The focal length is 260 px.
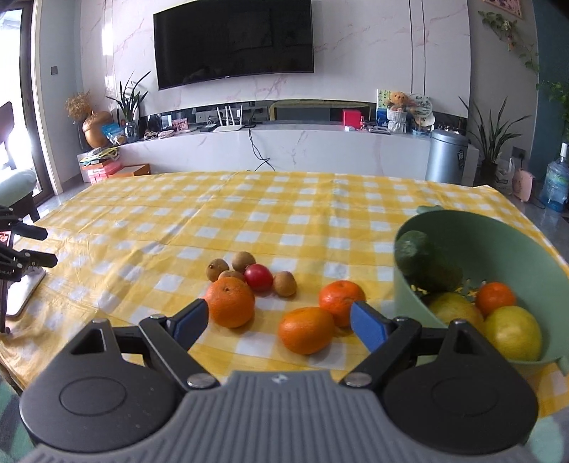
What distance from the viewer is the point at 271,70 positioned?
1.561 m

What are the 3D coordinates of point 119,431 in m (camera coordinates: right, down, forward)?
(-0.030, 0.036, 0.033)

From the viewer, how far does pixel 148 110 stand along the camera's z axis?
1930 millimetres

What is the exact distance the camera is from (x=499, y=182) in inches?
58.01

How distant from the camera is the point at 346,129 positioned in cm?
159.8

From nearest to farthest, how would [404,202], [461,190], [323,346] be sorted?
[323,346] → [404,202] → [461,190]

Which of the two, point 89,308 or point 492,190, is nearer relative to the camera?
point 89,308

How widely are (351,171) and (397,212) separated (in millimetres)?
1371

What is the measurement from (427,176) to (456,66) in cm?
94.7

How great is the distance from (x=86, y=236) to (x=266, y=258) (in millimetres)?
343

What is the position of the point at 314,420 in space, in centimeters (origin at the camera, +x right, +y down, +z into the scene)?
(0.6, 3.4, 4.1)

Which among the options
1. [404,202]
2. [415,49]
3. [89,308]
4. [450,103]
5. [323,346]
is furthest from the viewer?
[450,103]

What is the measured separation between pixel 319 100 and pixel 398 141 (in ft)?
2.078

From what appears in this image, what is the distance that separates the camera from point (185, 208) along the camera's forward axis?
1.503ft

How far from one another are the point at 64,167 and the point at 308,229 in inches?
113.47

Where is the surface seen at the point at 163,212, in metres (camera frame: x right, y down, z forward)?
(-0.212, -0.050, 0.451)

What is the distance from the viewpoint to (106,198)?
54.6 cm

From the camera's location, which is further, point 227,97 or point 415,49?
point 227,97

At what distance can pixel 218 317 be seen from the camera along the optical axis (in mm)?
221

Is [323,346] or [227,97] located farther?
[227,97]

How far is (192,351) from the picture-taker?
0.212 metres

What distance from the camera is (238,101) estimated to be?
5.902 feet

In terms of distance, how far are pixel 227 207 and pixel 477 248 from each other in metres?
0.381
